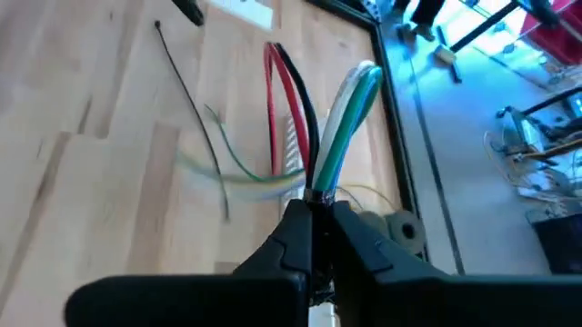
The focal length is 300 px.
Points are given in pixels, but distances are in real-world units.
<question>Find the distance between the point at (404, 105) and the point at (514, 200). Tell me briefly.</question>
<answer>1.47 m or so.</answer>
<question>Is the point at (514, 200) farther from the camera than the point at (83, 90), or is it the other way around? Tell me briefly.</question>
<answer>My answer is the point at (514, 200).</answer>
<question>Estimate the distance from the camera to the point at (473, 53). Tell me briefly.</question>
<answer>I'd estimate 3.64 m.</answer>
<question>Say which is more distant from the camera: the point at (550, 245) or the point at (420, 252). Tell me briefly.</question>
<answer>That's the point at (550, 245).</answer>
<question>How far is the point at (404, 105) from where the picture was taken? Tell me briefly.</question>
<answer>It's about 2.49 m away.</answer>
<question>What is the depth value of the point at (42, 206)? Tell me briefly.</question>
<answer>The camera is 0.28 m from the point at (42, 206).</answer>
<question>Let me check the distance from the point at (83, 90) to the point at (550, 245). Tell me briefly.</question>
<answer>I get 3.57 m.</answer>
